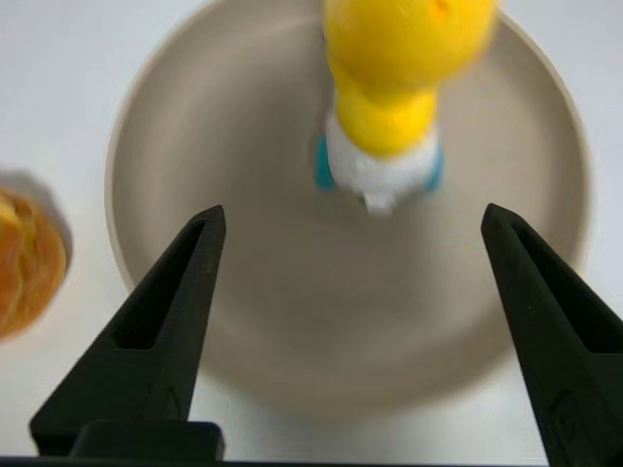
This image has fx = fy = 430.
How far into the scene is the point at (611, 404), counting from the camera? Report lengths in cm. 6.9
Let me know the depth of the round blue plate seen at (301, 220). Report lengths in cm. no round blue plate in this image
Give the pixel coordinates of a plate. (259, 313)
